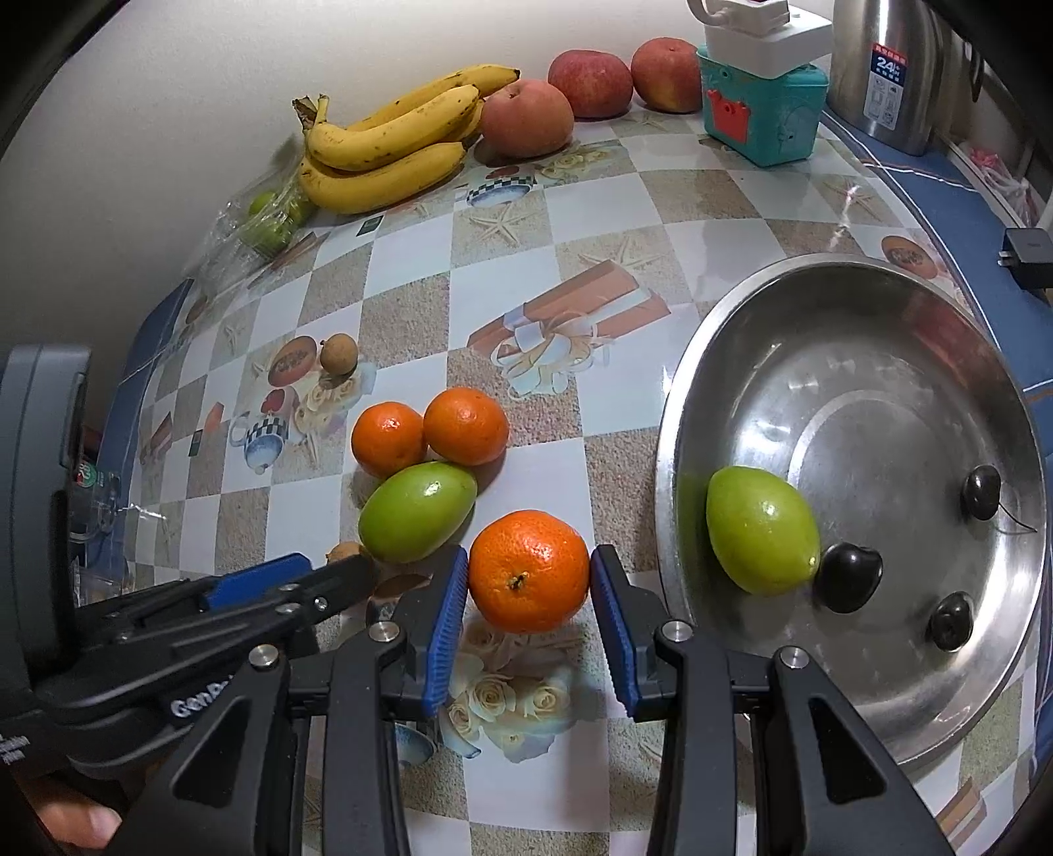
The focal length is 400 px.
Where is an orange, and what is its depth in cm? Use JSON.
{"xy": [528, 563], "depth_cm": 11.1}
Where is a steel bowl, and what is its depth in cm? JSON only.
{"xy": [839, 376], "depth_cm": 15.0}
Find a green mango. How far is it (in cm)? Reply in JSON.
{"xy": [411, 515], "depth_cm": 15.6}
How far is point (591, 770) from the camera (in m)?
0.130
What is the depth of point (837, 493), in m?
0.137
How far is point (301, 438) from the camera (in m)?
0.229
